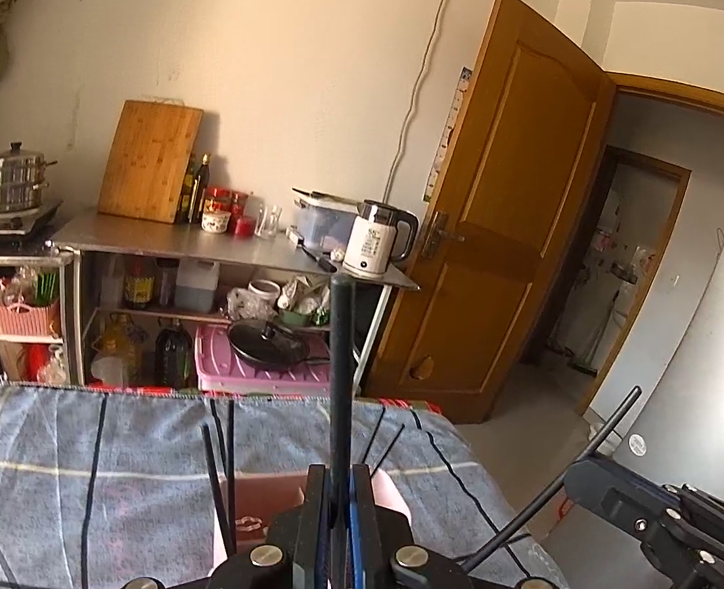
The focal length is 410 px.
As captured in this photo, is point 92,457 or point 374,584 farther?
point 92,457

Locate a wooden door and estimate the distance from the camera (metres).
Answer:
(491, 207), 1.521 metres

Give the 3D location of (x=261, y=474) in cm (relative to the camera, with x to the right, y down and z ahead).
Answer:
(-7.6, 13.5, 27.8)

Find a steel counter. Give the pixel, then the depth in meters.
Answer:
[189,240], 1.212 meters

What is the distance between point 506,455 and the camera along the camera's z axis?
1878 mm

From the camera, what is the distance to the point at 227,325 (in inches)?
58.86

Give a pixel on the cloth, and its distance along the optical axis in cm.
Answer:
(51,503), 28.8 cm

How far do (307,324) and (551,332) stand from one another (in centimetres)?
252.4

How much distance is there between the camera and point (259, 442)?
49.4 cm

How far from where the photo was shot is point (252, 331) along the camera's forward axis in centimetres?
139.7

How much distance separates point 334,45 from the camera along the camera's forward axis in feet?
4.586

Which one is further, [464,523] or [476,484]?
[476,484]

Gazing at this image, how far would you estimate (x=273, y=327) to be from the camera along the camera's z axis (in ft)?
4.540

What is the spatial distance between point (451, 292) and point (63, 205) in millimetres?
1580

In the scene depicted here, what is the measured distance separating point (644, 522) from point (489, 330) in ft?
5.795

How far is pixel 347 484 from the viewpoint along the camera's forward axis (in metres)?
0.103

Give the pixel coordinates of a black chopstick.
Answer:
[341, 371]

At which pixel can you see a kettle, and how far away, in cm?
[376, 236], 129.0 cm

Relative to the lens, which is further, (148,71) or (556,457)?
(556,457)

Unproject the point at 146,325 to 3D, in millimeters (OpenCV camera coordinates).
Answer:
(-863, 94, 1460)

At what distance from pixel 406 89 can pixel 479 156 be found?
46.4 centimetres

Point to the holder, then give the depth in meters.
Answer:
[393,496], 0.301 meters

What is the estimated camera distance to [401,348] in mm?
1643
